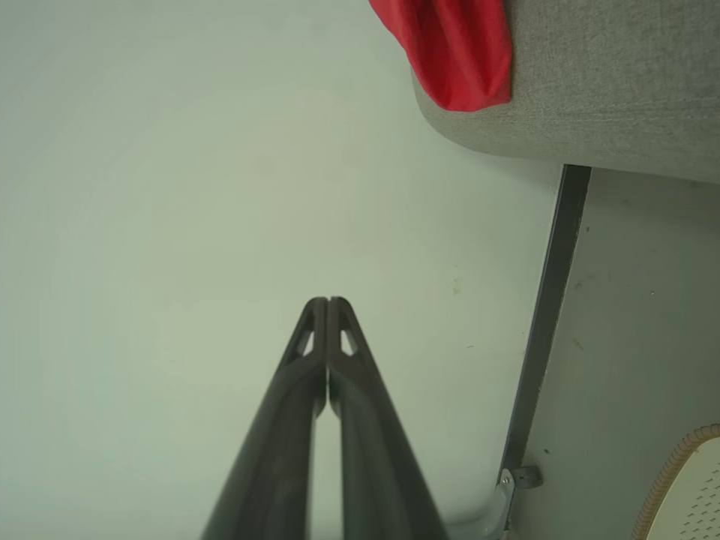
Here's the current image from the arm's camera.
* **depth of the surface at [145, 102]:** 475 millimeters
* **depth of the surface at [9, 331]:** 544 millimeters
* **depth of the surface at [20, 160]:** 470 millimeters
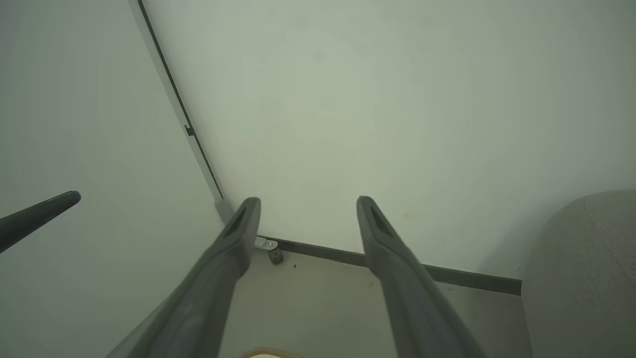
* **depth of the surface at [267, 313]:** 701 millimeters
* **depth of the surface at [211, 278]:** 71 millimeters
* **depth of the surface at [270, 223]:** 887 millimeters
